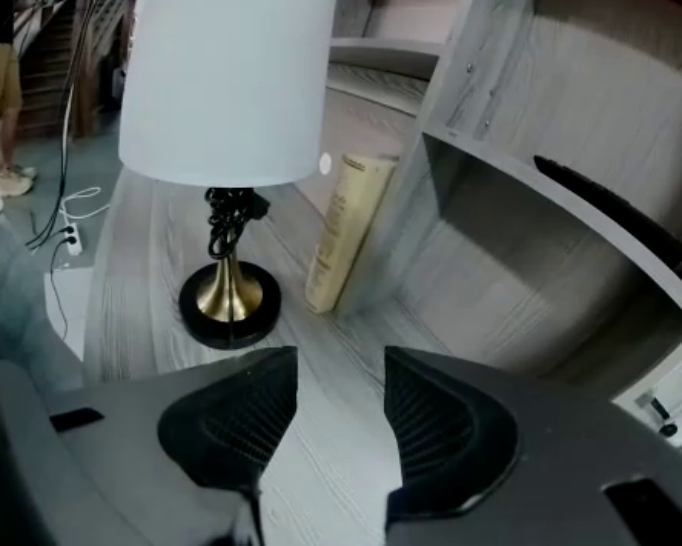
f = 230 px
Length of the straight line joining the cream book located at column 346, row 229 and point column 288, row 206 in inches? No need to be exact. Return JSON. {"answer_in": 13}
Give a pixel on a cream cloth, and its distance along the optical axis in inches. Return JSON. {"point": null, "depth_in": null}
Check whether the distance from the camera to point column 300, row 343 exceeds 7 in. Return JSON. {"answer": true}
